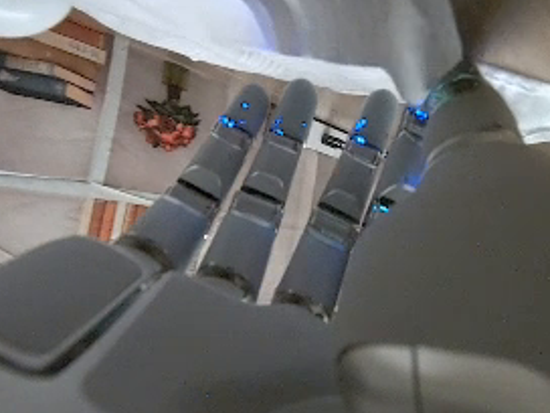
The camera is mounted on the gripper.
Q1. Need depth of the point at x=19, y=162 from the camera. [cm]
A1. 53.4 centimeters.

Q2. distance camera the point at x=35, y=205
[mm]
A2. I'd say 554 millimeters.

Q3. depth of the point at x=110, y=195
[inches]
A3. Its depth is about 23.8 inches.

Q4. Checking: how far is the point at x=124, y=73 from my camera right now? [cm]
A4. 58.0 centimeters from the camera.

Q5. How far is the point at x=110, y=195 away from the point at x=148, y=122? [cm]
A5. roughly 10.3 centimeters

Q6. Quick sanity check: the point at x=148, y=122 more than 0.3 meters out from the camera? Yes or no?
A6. Yes

